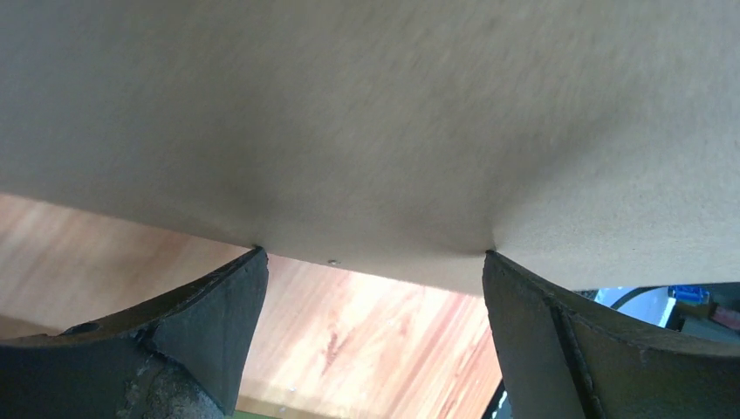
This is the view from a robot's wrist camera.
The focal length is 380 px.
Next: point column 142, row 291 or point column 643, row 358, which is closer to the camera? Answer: Point column 643, row 358.
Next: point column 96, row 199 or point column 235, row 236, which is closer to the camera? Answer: Point column 96, row 199.
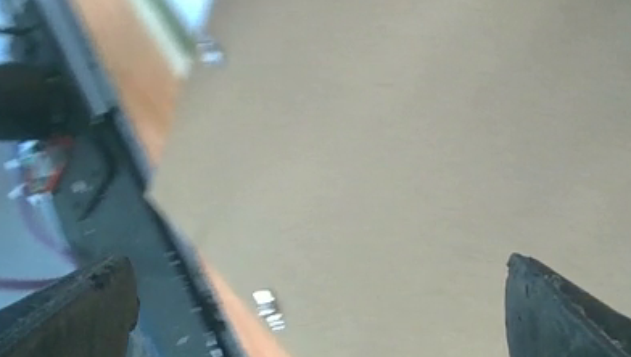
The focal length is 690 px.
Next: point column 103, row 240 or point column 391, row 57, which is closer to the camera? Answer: Point column 391, row 57.
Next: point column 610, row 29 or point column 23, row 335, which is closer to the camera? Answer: Point column 23, row 335.
